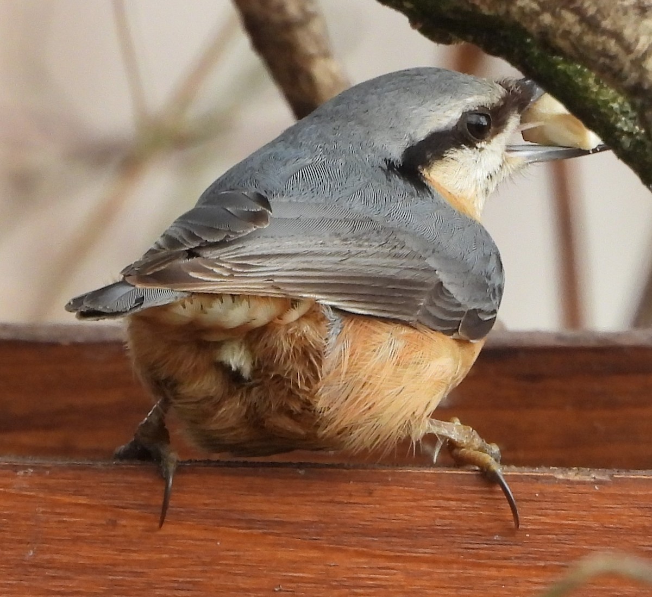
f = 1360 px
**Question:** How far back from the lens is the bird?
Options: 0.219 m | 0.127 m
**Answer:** 0.219 m

